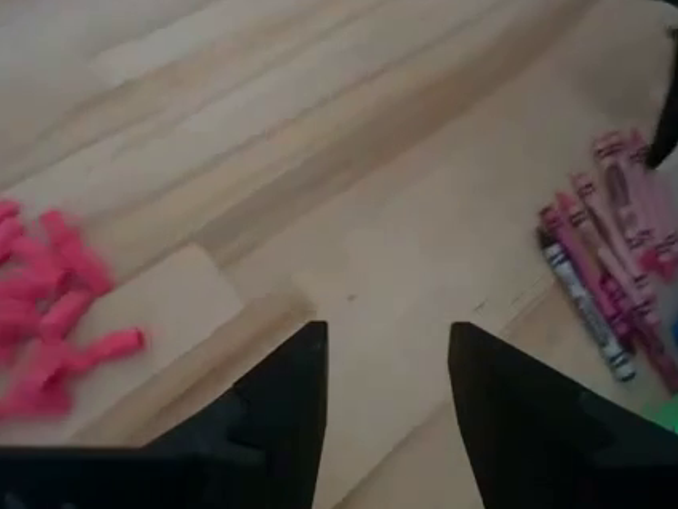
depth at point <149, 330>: 231 mm
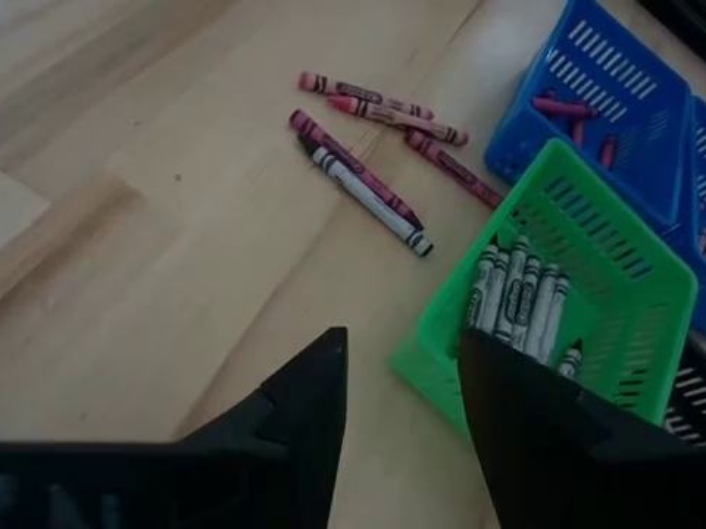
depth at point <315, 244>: 233 mm
